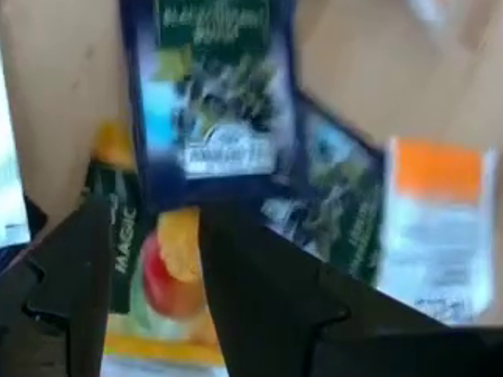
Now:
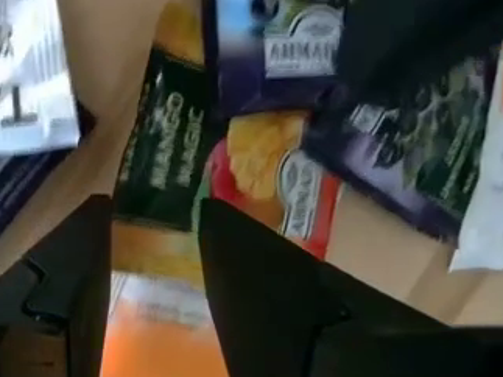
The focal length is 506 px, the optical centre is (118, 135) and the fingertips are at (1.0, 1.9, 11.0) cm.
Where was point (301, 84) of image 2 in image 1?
[217, 183]
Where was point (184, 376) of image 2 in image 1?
out of view
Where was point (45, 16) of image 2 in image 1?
[3, 138]
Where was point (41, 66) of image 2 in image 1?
out of view
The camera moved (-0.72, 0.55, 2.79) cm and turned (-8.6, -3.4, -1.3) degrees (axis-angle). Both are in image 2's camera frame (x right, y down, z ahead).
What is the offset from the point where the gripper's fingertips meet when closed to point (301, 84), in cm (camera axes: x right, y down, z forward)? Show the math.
Match in image 1: (217, 183)
Lens distortion: small
Corrected for the turn = (217, 183) rotated by (8.6, 3.4, 1.3) degrees = (248, 110)
Disparity in x = 248 - 301 = -53 px
Pixels from centre = 248 - 118 = 130 px
Depth = (focal length * move right - pixels from centre * move ahead) / disparity = (506 * (-0.72) - 130 * 2.79) / (-53) = (-364.32 - 362.7) / (-53) = -727.02 / (-53) = 13.7 cm
Right of the camera = (x - centre x) * depth / focal length = (301 - 118) * 13.7 / 506 = 5.0 cm
Down from the camera = (y - centre y) * depth / focal length = (84 - 135) * 13.7 / 506 = -1.4 cm
From the fingertips = (right, down, depth) - fingertips = (5.0, -1.4, 13.7) - (1.0, 1.9, 11.0) = (4.0, -3.3, 2.7) cm
Between the fingers? no
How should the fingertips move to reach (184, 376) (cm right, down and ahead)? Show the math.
Match in image 1: out of view, so can't triangulate
Depth by eye ≈ 14.5 cm
Right of the camera = (x - centre x) * depth / focal length = (184 - 118) * 14.5 / 506 = 1.9 cm
Down from the camera = (y - centre y) * depth / focal length = (376 - 135) * 14.5 / 506 = 6.9 cm
From the fingertips = (right, down, depth) - fingertips = (1.9, 6.9, 14.5) - (1.0, 1.9, 11.0) = (0.9, 5.0, 3.5) cm
Between the fingers? no
